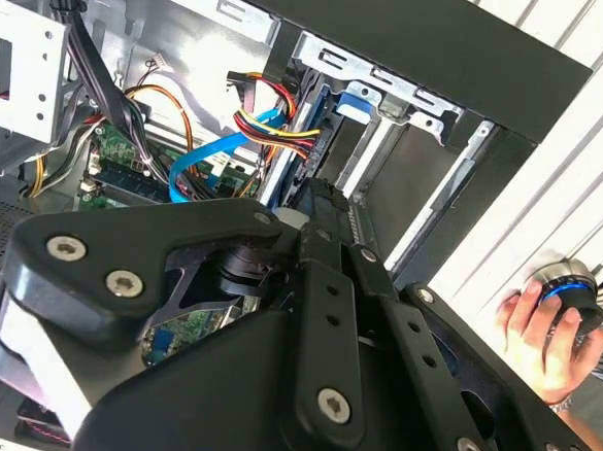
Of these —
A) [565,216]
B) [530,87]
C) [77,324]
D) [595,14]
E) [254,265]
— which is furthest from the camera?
[565,216]

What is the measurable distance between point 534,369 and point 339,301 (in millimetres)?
450

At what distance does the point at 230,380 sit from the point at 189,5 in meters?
0.157

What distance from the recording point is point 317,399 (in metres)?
0.062

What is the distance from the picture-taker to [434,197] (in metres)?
0.213

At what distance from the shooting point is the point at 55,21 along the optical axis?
0.593ft

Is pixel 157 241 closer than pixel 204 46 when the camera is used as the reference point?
Yes

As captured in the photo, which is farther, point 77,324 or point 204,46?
point 204,46

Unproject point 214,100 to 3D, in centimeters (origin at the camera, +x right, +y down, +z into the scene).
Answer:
(-7.5, -10.9, 35.5)

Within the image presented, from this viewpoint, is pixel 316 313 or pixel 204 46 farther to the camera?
pixel 204 46

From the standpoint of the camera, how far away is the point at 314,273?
0.094 metres

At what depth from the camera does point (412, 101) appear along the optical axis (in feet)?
0.613

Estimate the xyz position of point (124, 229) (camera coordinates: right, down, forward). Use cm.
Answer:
(-3.5, 0.1, 8.1)

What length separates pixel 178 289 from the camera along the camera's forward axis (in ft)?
0.316

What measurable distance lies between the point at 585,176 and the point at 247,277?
1.326ft

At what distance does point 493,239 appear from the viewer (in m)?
0.429

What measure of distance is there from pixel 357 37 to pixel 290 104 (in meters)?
0.099

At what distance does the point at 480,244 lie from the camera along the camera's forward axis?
17.03 inches

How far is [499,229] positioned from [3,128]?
0.424 m

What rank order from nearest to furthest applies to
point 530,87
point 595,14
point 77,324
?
point 77,324 → point 530,87 → point 595,14

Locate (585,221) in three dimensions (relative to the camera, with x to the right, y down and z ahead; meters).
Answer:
(0.288, -0.004, 0.416)

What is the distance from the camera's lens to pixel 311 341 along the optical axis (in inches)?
2.88

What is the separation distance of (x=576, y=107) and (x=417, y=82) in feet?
0.867
